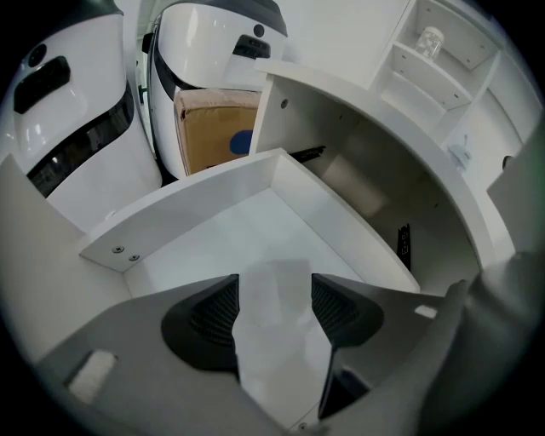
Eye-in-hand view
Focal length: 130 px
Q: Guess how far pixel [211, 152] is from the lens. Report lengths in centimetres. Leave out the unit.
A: 25.5
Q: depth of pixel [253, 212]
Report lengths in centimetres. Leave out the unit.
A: 20.7
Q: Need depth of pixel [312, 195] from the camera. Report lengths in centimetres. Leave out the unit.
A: 19.5
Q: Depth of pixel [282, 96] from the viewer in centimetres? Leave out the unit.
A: 13.5
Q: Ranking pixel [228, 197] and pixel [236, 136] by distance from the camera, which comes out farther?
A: pixel [236, 136]
